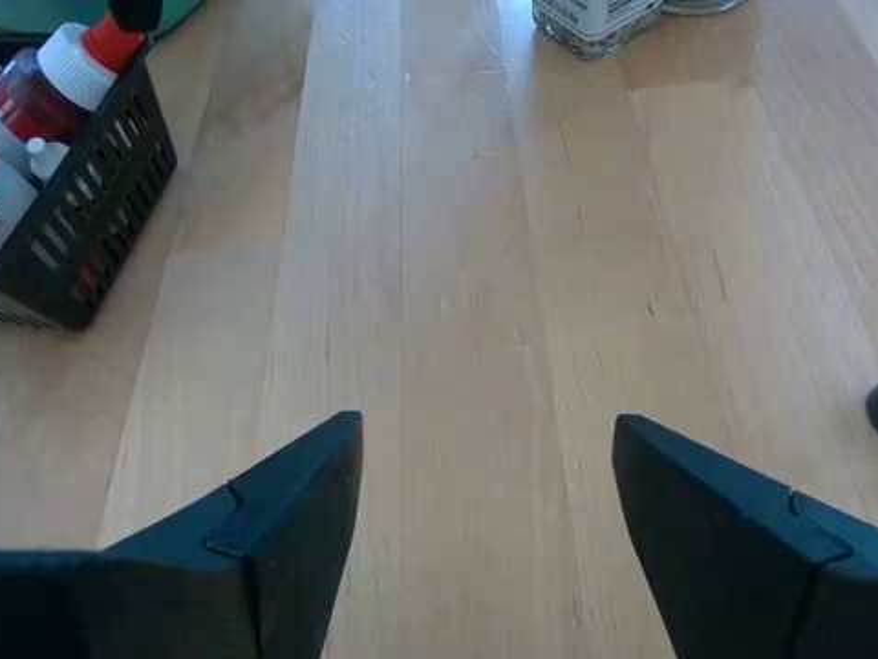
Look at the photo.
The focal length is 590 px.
<question>If the gripper moved sideways into the red-capped bottle located at column 37, row 103, which side of the gripper, left or right, would lead into the contact, as the camera sees it?</question>
<answer>left</answer>
<question>Within the frame, could more equal-width items be lined up side by side to the left of the red-capped bottle located at column 37, row 103 than to its right?</question>
<answer>no</answer>
<question>Suppose another picture is butted against this photo's right edge. Is the black bin located at column 42, row 286 nearer that shared border than the opposite edge?</question>
<answer>no</answer>
